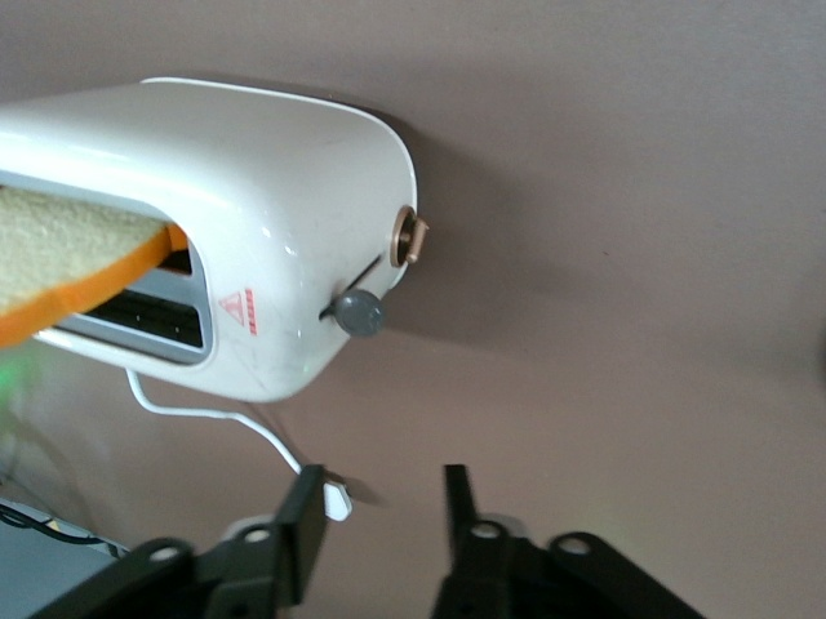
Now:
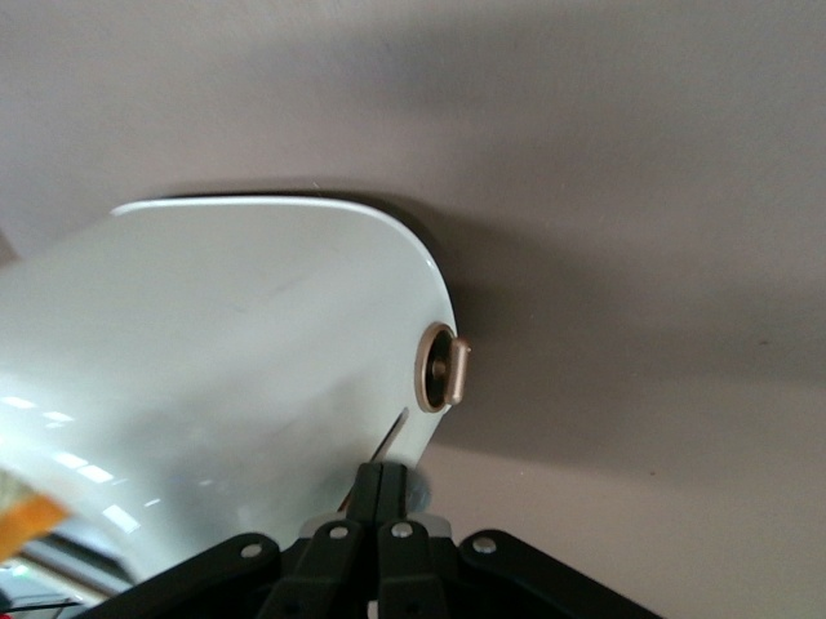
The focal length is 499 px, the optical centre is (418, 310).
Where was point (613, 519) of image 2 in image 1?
[491, 387]
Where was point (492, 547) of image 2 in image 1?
on the gripper
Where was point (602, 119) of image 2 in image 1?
[536, 90]
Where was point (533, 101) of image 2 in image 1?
[498, 69]
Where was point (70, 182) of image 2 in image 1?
[92, 48]
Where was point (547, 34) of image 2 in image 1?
[515, 29]
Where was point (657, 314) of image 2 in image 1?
[546, 226]
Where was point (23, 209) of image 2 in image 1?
[24, 62]
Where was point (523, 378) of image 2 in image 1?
[450, 268]
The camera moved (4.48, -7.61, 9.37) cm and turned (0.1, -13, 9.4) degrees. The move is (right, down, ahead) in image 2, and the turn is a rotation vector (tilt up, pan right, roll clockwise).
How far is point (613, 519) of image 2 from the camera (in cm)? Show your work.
Match in image 1: (491, 387)
Lens distortion: small
Corrected for the turn = (491, 387) rotated by (-0.1, 13, -9.4) degrees = (625, 369)
Parallax in y = 369 − 519 = -150 px
Pixels from centre = 369 − 310 = 59 px
Depth = (focal length × move down − pixels from centre × move ahead) / parallax = (499 × (-7.61) − 59 × 9.37) / (-150) = (-3797.39 − 552.83) / (-150) = -4350.22 / (-150) = 29.0 cm
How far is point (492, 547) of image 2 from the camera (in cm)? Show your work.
Match in image 1: it moves with the camera, so can't triangulate
Depth ≈ 10.1 cm
